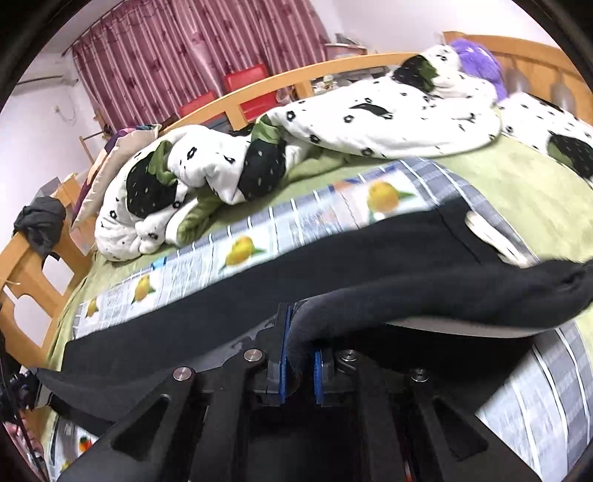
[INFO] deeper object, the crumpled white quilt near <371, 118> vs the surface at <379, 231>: The crumpled white quilt near <371, 118>
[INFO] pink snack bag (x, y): Not in frame
